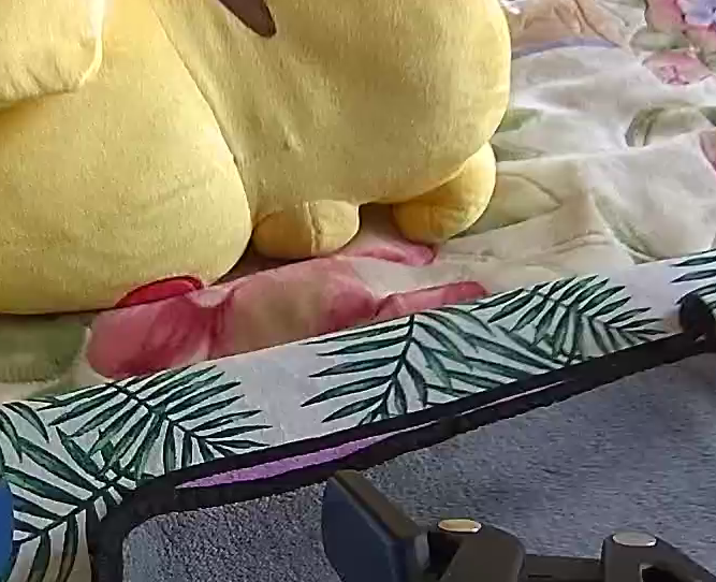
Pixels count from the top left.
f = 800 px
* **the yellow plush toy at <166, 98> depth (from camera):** 0.37 metres
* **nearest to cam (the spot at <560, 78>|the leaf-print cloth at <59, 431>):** The leaf-print cloth at <59, 431>
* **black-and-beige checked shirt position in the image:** No black-and-beige checked shirt visible
